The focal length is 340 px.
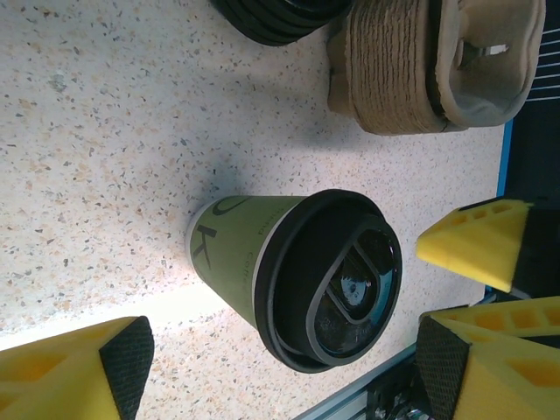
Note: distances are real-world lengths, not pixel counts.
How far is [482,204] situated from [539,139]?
52.3 centimetres

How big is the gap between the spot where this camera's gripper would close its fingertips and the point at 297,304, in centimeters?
4.1

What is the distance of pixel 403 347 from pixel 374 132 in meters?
0.316

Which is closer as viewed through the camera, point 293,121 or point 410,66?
point 410,66

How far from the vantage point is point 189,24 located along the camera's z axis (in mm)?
211

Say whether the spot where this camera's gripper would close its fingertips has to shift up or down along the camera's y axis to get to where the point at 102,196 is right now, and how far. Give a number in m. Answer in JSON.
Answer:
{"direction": "up", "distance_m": 0.042}

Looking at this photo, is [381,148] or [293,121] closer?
[293,121]

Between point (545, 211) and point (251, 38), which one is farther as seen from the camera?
point (251, 38)

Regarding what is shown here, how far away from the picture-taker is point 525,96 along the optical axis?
24.1cm

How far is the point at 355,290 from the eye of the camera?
0.154 meters

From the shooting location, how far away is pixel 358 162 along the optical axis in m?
0.335

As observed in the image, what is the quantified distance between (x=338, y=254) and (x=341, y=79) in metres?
0.185

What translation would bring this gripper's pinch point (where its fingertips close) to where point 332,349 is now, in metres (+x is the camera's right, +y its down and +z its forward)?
(0.022, 0.027, 0.055)

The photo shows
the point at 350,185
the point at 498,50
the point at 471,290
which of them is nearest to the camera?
the point at 498,50

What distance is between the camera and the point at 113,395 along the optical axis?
74 mm

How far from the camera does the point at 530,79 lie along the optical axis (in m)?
0.239

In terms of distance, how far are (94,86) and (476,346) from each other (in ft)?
0.671

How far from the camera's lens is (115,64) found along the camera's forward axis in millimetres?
188

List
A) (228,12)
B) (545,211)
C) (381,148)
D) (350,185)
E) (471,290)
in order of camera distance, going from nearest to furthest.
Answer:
(545,211) < (228,12) < (350,185) < (381,148) < (471,290)

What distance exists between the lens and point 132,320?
84 millimetres

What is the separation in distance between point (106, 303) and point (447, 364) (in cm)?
18.9

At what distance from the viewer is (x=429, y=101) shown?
8.53 inches

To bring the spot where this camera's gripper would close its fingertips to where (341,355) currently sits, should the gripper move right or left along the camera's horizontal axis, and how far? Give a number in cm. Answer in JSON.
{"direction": "right", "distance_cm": 2.6}

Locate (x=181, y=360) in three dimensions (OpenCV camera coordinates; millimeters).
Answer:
(-69, 106, 239)

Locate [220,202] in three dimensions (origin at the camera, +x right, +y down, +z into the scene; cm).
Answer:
(-3.9, -0.5, 22.4)

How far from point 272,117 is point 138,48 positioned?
0.340 ft

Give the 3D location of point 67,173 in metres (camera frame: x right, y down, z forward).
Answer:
(-0.113, -0.019, 0.180)
